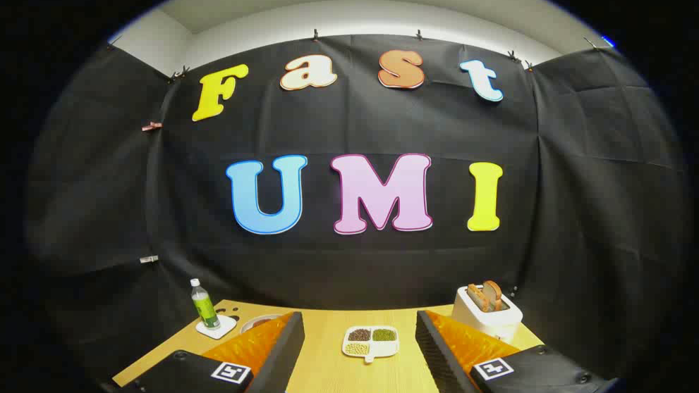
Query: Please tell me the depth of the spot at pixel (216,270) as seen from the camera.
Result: 83.5 cm
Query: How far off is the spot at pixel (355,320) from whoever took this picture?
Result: 67.7 cm
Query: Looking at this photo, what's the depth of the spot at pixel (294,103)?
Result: 81.4 cm
